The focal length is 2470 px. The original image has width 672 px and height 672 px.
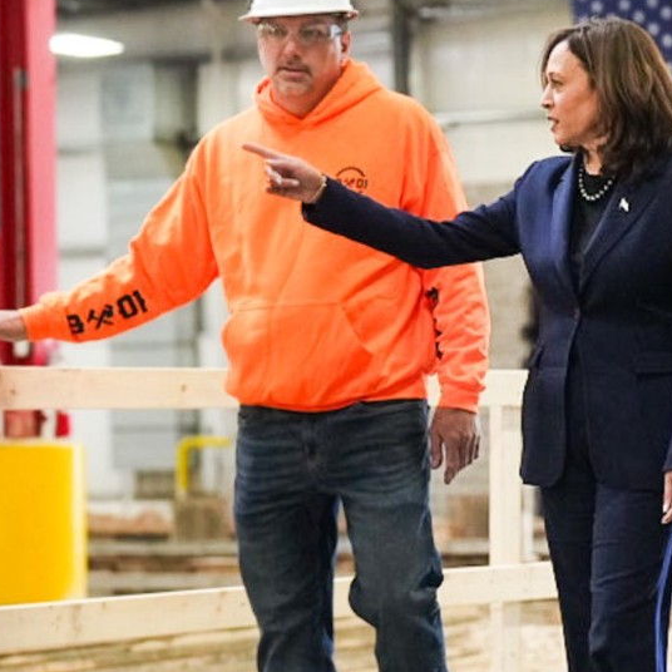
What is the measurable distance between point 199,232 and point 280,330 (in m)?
0.33

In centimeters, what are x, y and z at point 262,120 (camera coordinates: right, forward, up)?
(-15, 492, 43)

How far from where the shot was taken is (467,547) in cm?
1871

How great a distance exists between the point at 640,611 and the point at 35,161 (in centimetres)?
976

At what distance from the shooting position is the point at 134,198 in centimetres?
3470

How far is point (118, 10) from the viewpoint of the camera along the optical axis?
35842mm

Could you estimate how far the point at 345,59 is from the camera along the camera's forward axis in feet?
16.2

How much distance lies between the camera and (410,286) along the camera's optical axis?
489 cm

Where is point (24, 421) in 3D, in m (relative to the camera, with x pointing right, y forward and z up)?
(-1.72, 13.64, -0.47)

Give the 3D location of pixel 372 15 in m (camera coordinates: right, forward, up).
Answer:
(0.50, 33.71, 4.36)

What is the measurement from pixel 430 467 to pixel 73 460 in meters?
8.49

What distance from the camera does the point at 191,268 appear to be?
504 centimetres

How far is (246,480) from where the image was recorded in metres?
4.94

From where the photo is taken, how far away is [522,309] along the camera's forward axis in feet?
105

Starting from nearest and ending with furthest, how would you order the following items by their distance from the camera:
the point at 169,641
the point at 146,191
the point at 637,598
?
the point at 637,598
the point at 169,641
the point at 146,191

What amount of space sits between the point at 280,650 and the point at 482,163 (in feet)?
90.9

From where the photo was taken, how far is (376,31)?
110 feet

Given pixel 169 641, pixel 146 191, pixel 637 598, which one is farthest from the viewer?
pixel 146 191

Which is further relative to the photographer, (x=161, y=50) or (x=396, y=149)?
(x=161, y=50)

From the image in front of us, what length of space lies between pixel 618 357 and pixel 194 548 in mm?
15393

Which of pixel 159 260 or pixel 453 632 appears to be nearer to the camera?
pixel 159 260

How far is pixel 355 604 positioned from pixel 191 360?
28980 millimetres

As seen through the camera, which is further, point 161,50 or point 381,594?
point 161,50
